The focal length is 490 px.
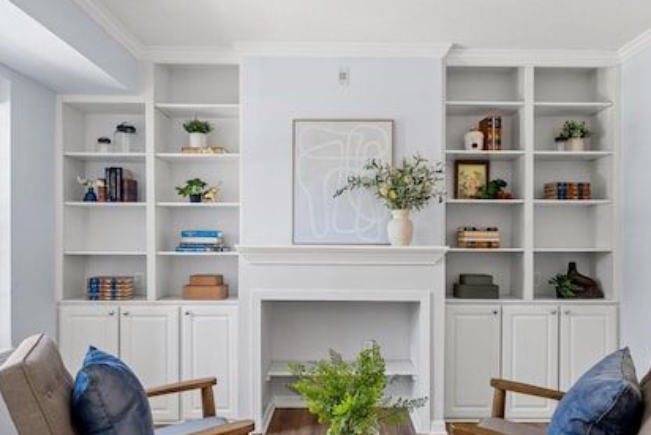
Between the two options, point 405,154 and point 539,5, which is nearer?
point 539,5

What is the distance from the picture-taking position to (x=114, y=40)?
3313mm

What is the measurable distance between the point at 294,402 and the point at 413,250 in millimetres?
1557

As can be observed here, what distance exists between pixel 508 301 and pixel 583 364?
0.71m

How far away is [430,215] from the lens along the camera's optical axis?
3442mm

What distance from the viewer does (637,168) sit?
3357 mm

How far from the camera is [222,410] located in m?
3.42

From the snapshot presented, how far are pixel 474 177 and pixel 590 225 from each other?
100 centimetres

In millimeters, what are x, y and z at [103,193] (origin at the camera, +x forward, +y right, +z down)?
(3722, -1636, -166)

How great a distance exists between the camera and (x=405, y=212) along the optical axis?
3.28m

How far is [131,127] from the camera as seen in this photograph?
3.77 m

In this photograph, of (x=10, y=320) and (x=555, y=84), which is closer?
(x=10, y=320)

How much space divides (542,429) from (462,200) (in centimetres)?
181

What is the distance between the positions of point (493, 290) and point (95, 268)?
9.99 feet

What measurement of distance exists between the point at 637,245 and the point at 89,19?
12.3ft

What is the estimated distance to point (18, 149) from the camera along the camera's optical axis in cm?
317

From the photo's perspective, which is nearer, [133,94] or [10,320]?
[10,320]

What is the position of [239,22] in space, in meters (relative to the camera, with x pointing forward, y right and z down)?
(3.23, -0.54, -1.21)

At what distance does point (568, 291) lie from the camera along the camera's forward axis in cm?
355

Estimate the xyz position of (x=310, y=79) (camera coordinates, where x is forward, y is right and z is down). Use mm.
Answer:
(3551, -100, -953)

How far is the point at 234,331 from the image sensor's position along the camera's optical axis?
3.44 m
